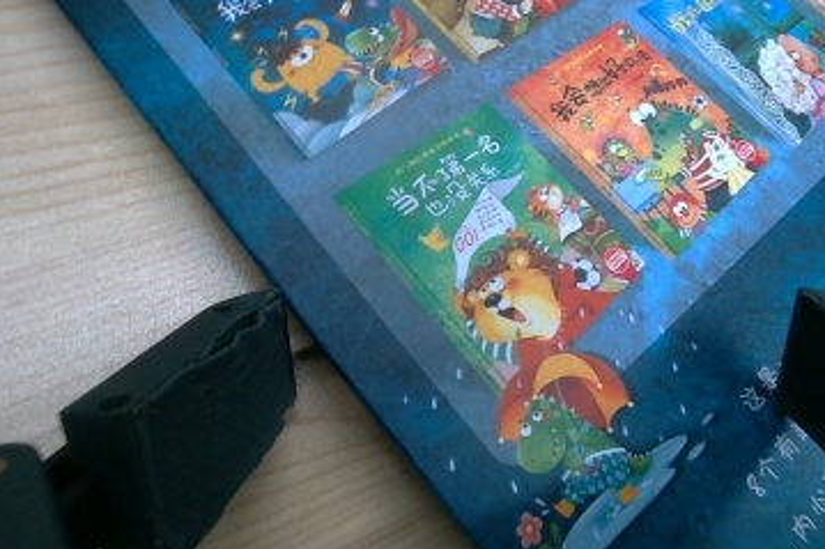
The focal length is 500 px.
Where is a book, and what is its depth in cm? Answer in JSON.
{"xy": [644, 132], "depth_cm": 11.3}
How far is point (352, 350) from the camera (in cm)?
8.8
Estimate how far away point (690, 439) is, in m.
0.09
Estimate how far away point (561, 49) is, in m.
0.12
